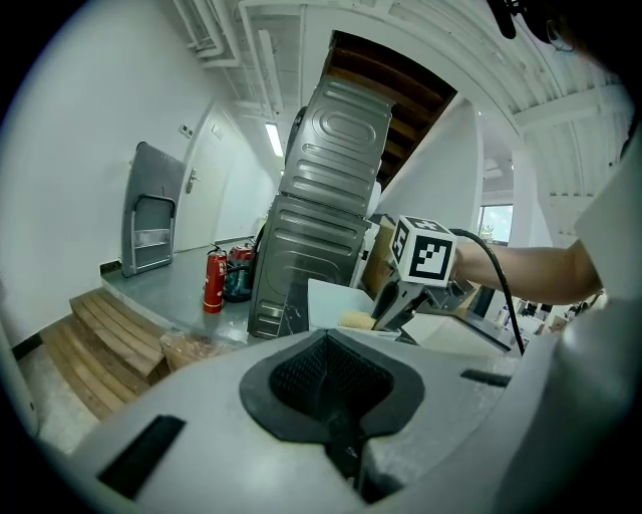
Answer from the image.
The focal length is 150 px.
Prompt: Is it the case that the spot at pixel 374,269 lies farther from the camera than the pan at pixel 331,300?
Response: yes

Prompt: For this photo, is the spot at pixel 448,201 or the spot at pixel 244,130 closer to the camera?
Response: the spot at pixel 448,201

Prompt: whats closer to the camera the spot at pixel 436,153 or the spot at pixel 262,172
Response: the spot at pixel 436,153

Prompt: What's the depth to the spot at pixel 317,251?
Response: 78.2 cm

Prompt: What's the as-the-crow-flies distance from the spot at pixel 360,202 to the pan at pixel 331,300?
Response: 58.0 cm

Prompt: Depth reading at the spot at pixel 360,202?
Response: 76.6 cm

